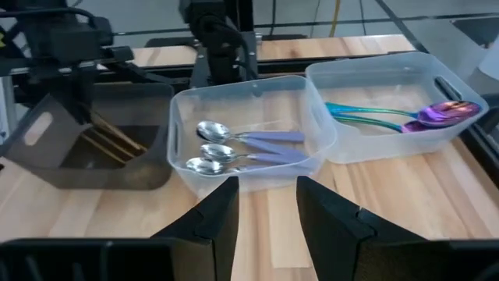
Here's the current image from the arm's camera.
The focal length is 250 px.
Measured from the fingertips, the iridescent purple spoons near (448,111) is 33.7 cm away.
